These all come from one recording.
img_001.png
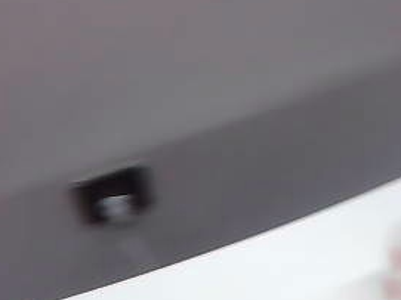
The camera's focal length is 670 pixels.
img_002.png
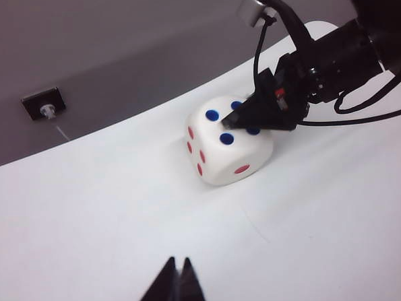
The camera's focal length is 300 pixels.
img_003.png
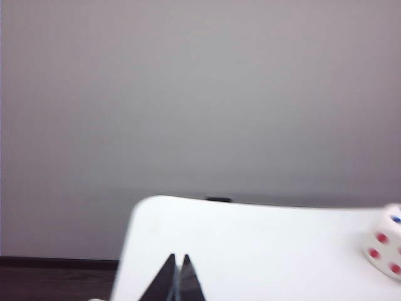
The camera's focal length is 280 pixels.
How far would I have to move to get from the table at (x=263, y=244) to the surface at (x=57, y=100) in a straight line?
Around 25.8in.

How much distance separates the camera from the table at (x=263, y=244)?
It's about 18.2in away.

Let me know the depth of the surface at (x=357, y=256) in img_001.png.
About 17.4in.

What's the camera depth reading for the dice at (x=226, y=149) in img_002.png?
Close to 13.2in.

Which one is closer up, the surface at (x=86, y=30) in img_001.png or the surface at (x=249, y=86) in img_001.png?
It's the surface at (x=86, y=30) in img_001.png.

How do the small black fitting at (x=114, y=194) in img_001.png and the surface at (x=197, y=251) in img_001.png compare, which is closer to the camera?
The small black fitting at (x=114, y=194) in img_001.png, by the look of it.

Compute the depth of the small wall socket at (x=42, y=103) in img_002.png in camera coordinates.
It's about 30.9in away.

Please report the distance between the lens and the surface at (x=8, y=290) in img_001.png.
Maybe 38.3in.

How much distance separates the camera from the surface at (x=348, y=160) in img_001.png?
The surface at (x=348, y=160) in img_001.png sits about 40.5in away.

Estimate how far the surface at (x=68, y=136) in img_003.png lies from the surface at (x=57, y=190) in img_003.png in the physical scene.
Roughly 8.6in.

